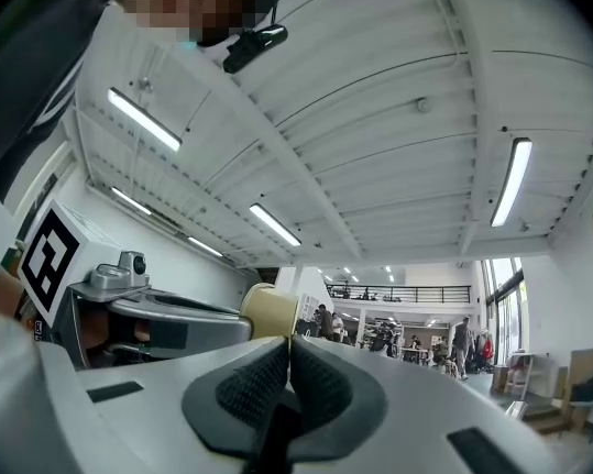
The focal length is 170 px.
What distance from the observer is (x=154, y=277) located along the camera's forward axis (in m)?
3.930

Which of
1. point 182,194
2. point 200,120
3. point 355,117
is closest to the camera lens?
point 355,117

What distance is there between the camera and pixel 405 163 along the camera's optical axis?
1.906 metres

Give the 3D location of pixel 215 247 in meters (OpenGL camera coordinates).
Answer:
(-2.611, -0.330, -4.983)

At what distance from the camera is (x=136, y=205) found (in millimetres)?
3786

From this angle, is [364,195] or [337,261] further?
[337,261]

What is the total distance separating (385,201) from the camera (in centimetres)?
258.5

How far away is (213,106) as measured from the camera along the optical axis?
1786 millimetres

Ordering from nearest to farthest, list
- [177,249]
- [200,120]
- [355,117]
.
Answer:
[355,117] < [200,120] < [177,249]

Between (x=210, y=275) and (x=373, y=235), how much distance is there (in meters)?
4.869

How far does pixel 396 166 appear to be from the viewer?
6.554ft

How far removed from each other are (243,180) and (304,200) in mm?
1206

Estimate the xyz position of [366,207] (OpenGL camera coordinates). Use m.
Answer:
(1.240, 0.532, -2.824)

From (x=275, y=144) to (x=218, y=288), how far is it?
4.733 metres

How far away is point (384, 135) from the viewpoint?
67.16 inches

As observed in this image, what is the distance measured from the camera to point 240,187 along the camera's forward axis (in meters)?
3.187

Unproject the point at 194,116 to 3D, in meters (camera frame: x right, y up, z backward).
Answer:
(-1.469, 1.814, -1.926)

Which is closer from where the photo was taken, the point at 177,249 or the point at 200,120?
the point at 200,120

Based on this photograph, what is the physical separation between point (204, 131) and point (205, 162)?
0.702m

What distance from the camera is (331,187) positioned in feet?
8.767

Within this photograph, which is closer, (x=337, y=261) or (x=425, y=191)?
(x=425, y=191)

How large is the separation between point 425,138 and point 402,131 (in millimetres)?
292

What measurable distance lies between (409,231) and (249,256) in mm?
4458
